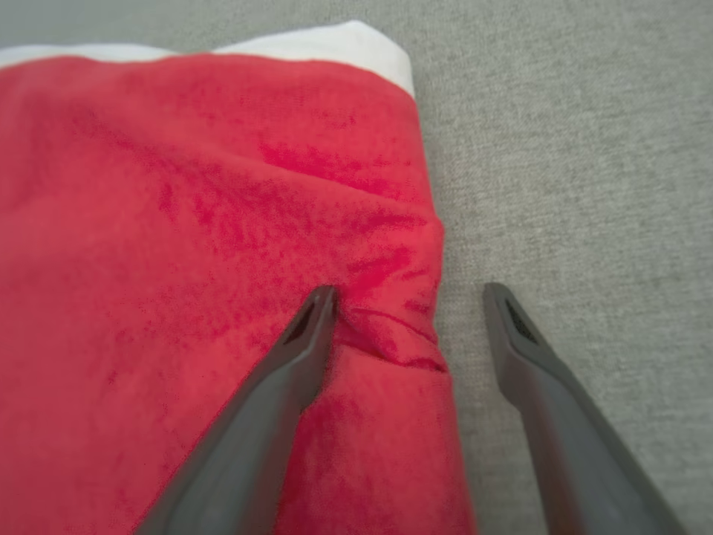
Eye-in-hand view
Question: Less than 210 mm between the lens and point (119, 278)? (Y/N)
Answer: Y

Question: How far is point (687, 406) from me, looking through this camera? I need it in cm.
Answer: About 7.6 cm from the camera.

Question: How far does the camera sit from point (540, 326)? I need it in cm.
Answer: Approximately 9.0 cm.

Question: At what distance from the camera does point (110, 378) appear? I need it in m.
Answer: Close to 0.112 m.

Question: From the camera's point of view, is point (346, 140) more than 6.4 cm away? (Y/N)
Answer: Y

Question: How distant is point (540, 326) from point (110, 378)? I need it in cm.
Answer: My estimate is 12.2 cm.

